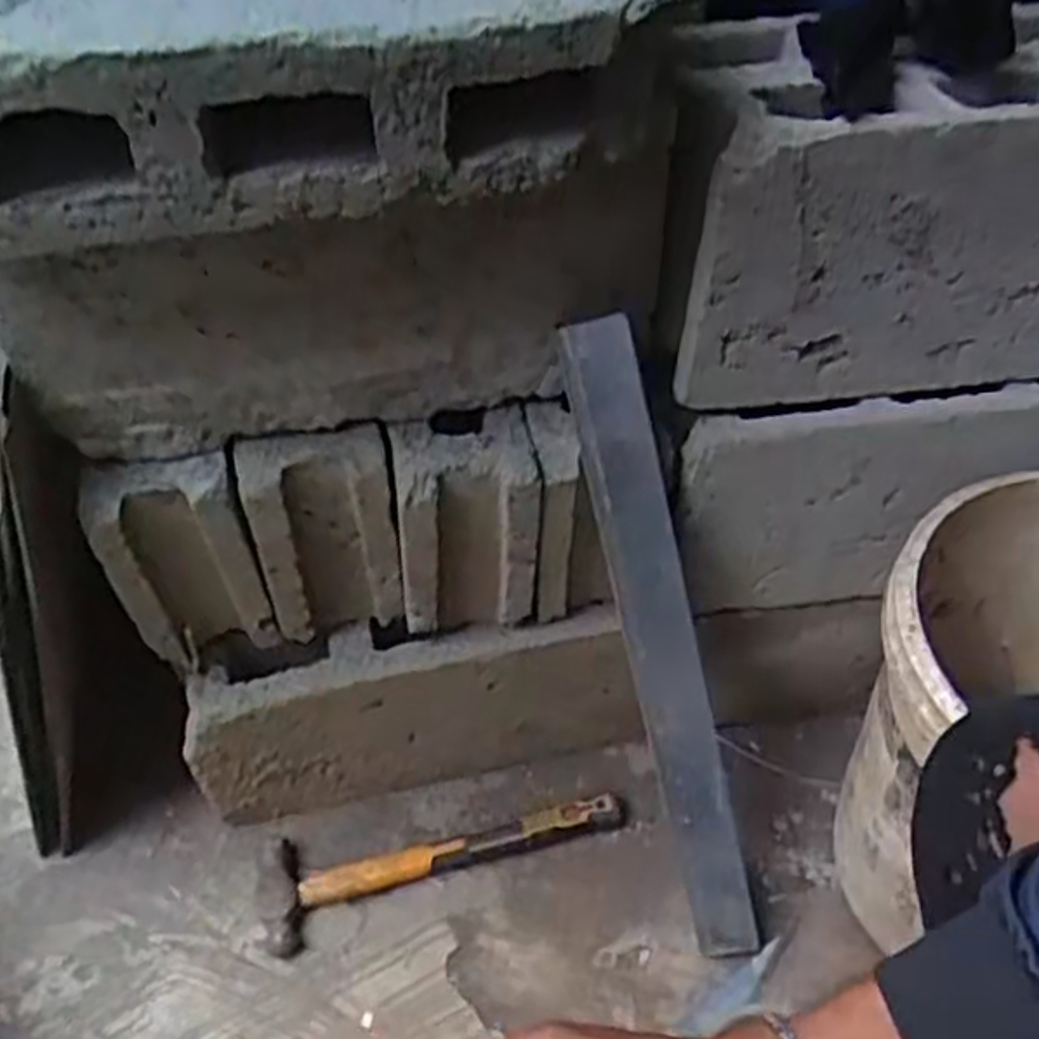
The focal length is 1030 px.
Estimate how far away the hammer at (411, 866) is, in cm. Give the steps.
Opposite edges: (259, 943), (622, 799)
Actual span across the line of sight ≈ 34.2 cm
Apparent span = √((622 - 259)² + (943 - 799)²) = 391 px
Depth = focal length · actual span / apparent span = 1030 · 34.2 / 391 = 90.1 cm
